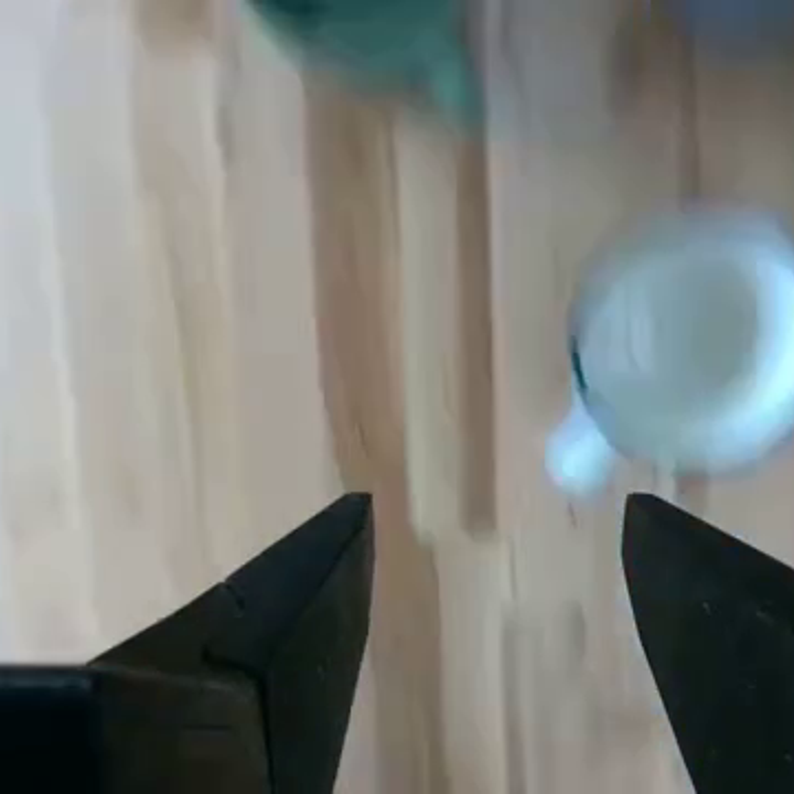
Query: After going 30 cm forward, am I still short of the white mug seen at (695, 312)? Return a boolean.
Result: False
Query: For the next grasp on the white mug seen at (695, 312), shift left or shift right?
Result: right
